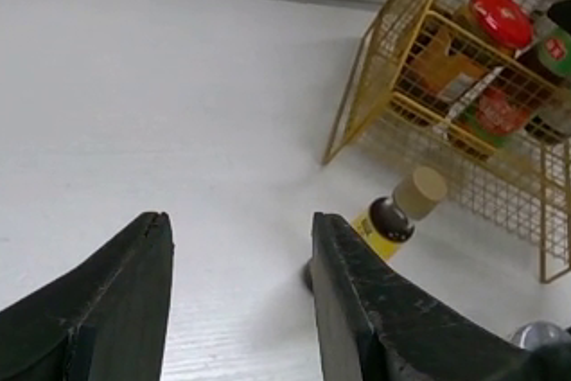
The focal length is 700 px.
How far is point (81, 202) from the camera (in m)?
0.521
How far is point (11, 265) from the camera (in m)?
0.470
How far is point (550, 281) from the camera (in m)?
0.679
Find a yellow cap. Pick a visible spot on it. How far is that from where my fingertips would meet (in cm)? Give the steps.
Where the fingertips would meet: pixel (241, 227), depth ~ 14.9 cm
Yellow cap: pixel (421, 193), depth ~ 46.1 cm
Ahead = object depth - fingertip depth = 46.1 - 14.9 = 31.2 cm
Right of the fingertips ~ 10.6 cm
Down from the fingertips ~ 1.2 cm
Straight-line distance = sqrt(ahead**2 + right**2 + down**2) = sqrt(31.2**2 + 10.6**2 + 1.2**2) = 33.0 cm
